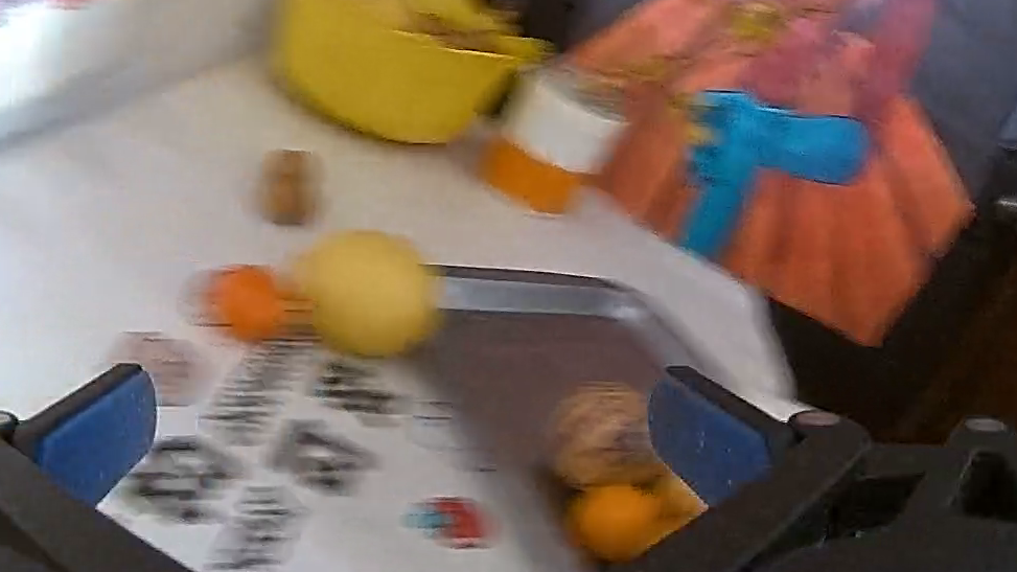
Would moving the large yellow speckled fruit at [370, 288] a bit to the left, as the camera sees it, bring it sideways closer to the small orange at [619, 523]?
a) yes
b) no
b
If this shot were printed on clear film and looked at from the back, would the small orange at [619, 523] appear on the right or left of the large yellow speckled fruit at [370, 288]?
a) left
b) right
a
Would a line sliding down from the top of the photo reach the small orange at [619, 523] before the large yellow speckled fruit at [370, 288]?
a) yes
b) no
b
